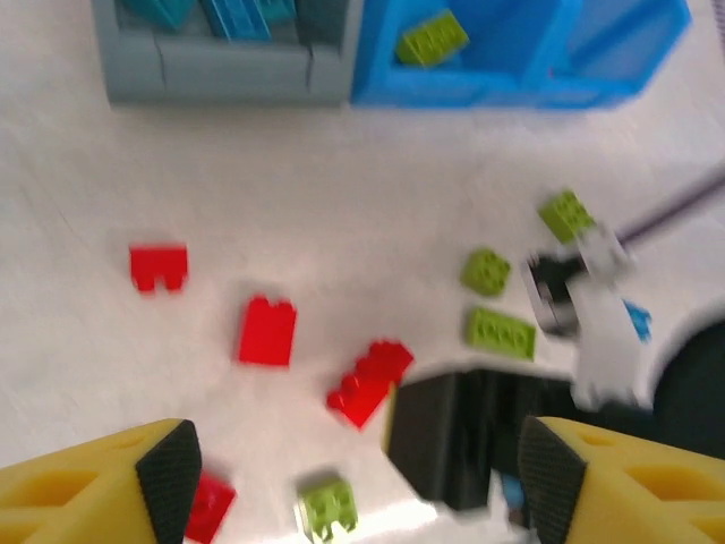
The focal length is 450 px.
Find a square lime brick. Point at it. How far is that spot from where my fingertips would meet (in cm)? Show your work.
Where the fingertips would meet: at (359, 441), depth ≈ 9.3 cm
Square lime brick: at (492, 331), depth ≈ 36.5 cm
Forward = object depth - fingertip depth = 36.5 - 9.3 = 27.2 cm
Right of the fingertips ≈ 11.1 cm
Down from the fingertips ≈ 1.2 cm
Straight-line distance = sqrt(forward^2 + right^2 + down^2) = sqrt(27.2^2 + 11.1^2 + 1.2^2) = 29.4 cm
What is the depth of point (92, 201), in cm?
27.7
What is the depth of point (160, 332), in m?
0.278
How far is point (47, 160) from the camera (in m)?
0.271
